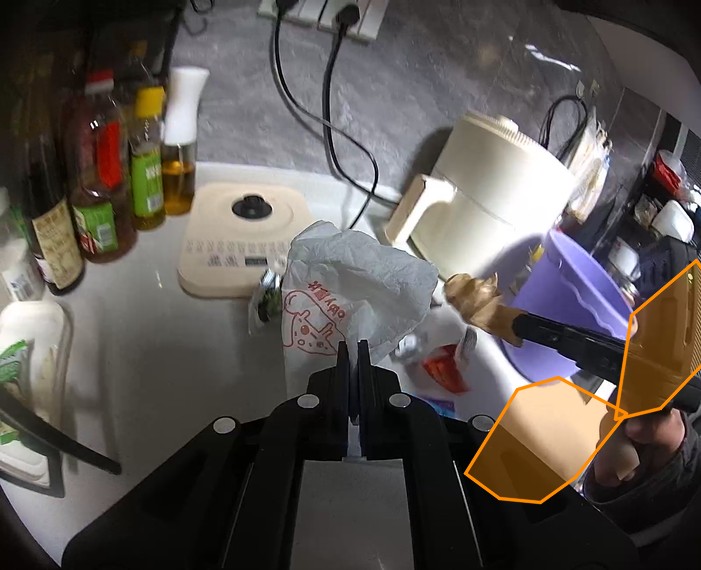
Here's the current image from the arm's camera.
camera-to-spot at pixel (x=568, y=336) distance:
5.6 inches
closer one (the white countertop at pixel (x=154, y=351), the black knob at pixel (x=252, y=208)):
The white countertop
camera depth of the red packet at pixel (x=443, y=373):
10.3 inches
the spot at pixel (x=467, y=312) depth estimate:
8.5 inches
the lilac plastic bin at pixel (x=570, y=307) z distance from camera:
9.0 inches
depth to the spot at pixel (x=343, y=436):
2.6 inches
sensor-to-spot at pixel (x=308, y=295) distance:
5.2 inches
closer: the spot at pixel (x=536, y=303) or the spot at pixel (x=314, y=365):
The spot at pixel (x=314, y=365)
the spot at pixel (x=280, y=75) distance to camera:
11.4 inches
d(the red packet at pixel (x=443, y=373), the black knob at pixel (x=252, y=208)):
12.2 inches
